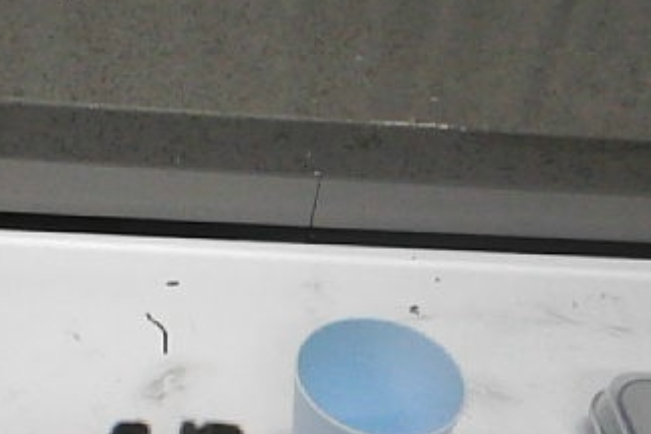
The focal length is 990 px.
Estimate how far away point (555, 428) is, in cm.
53.1
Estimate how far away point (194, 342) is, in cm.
56.2
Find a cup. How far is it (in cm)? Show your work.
Location: (379, 388)
Edges: (293, 422), (447, 433)
Size in the image = √((447 - 293)² + (433 - 422)²) = 154 px
True size ≈ 6.9 cm
Depth = focal length · true size / size in the image = 990 · 6.9 / 154 = 44.4 cm
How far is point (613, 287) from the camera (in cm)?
62.5
